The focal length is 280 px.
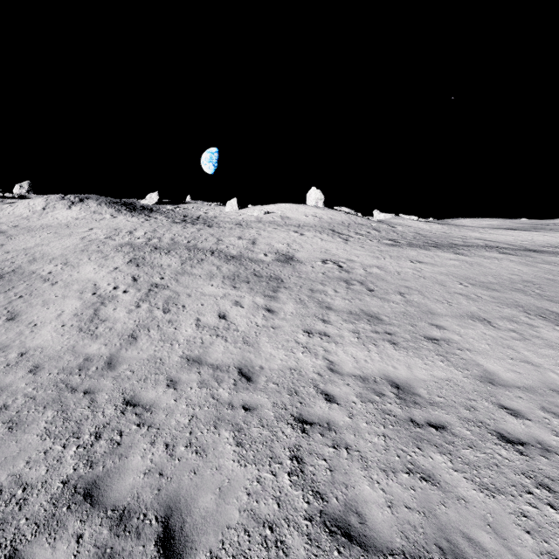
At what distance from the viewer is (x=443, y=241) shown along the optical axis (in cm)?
2644

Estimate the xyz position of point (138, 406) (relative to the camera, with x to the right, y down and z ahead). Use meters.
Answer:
(-3.31, 2.99, 6.57)

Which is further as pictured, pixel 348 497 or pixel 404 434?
pixel 404 434

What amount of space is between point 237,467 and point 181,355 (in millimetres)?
4506

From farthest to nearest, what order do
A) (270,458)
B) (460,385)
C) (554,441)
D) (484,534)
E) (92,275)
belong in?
(92,275), (460,385), (554,441), (270,458), (484,534)

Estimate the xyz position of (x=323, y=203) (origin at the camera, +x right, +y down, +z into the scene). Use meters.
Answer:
(6.89, -11.94, 43.66)

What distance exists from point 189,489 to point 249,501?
3.41ft

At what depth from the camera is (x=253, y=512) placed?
14.1ft

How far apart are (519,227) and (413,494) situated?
157 feet

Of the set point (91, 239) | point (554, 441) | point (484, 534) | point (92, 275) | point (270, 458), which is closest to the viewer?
point (484, 534)

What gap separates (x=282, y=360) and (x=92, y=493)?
16.9ft

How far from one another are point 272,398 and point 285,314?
15.9ft

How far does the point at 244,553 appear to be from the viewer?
379 centimetres

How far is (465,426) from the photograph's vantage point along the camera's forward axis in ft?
19.5

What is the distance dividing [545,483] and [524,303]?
32.5 ft

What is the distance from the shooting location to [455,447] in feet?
17.9

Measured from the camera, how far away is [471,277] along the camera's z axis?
1550 centimetres

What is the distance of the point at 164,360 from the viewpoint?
8.55 meters

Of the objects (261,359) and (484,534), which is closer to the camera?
(484,534)

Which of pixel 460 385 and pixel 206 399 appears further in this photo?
pixel 460 385

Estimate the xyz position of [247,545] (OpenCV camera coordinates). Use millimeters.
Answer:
(-442, 3689, 3877)

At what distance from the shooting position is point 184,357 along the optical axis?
8.67 m

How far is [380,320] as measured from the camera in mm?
10867
